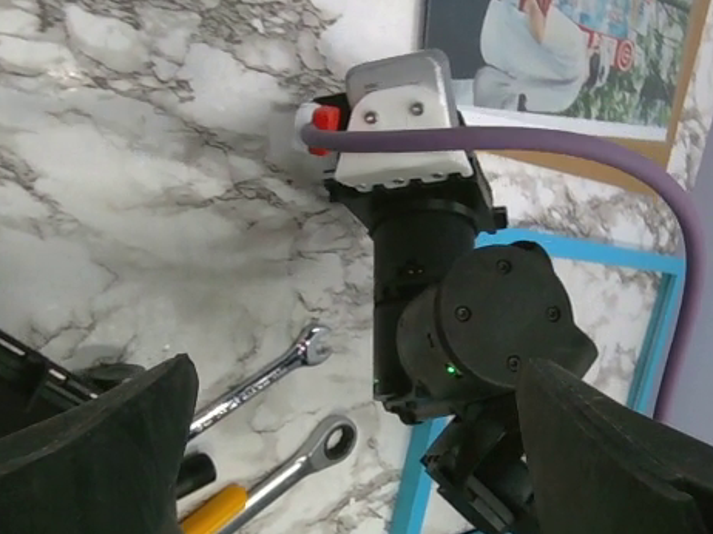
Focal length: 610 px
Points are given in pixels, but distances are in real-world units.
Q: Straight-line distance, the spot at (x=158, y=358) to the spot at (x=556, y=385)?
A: 283 mm
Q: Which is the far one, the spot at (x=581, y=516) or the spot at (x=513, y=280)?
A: The spot at (x=513, y=280)
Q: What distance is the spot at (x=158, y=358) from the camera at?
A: 352 mm
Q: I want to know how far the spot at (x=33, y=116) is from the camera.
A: 287 mm
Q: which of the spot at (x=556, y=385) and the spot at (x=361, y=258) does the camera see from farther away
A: The spot at (x=361, y=258)
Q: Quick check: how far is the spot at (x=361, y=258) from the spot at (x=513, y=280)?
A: 206 mm
